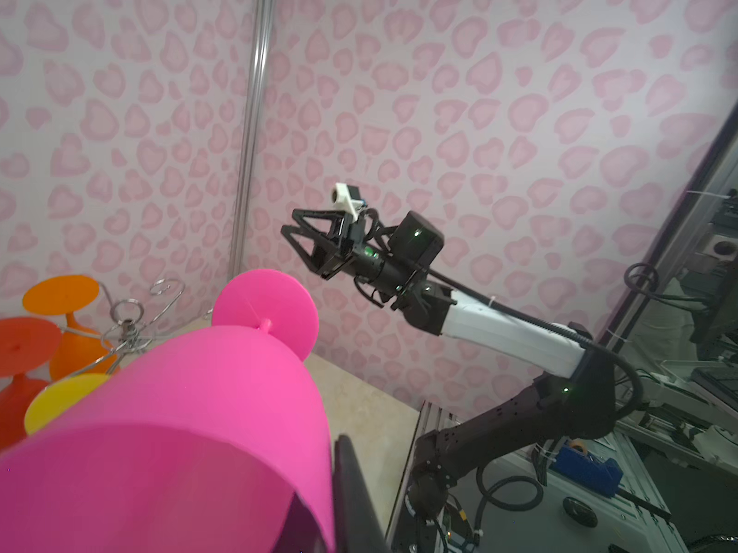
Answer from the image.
Depth check: which is nearer the camera, the spot at <495, 399> or the spot at <92, 93>? Use a full sentence.
=> Of the spot at <495, 399> and the spot at <92, 93>, the shallower in depth is the spot at <92, 93>.
How long would a straight line from the spot at <52, 172> to the spot at <64, 261> be? Use a full sentence.
=> The spot at <52, 172> and the spot at <64, 261> are 0.166 metres apart.
distance from camera to the spot at <416, 217>? Use a full sentence.
=> The distance from the camera to the spot at <416, 217> is 0.471 metres.
How far away from the viewer does the spot at <52, 172> sit? Use a full sentence.
=> The camera is separated from the spot at <52, 172> by 0.490 metres.
Which object lies further away from the lens, the spot at <598, 209> or the spot at <64, 261>? Use a full sentence.
=> Out of the spot at <598, 209> and the spot at <64, 261>, the one further from the camera is the spot at <598, 209>.
what is distance of the spot at <217, 23> to the camera
Use a full sentence.
=> In camera coordinates, the spot at <217, 23> has a depth of 0.703 metres.
